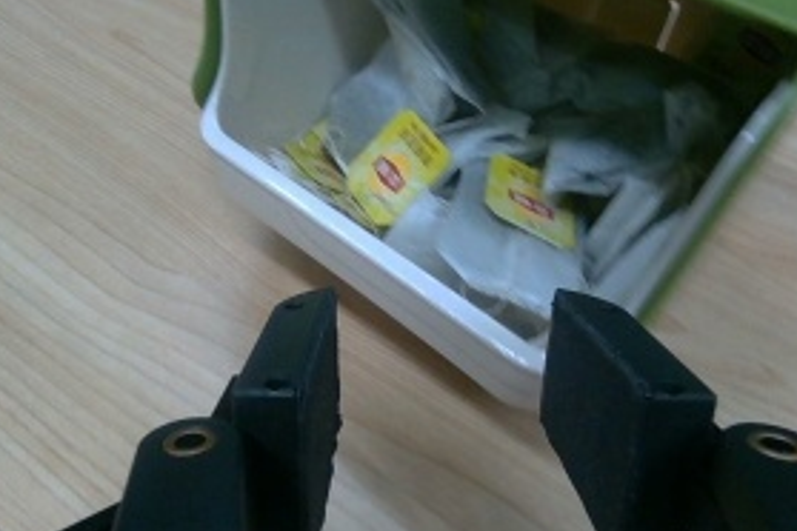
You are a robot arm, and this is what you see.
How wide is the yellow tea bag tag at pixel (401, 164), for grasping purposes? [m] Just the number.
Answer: 0.032
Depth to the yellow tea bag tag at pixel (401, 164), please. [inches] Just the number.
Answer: 7.6
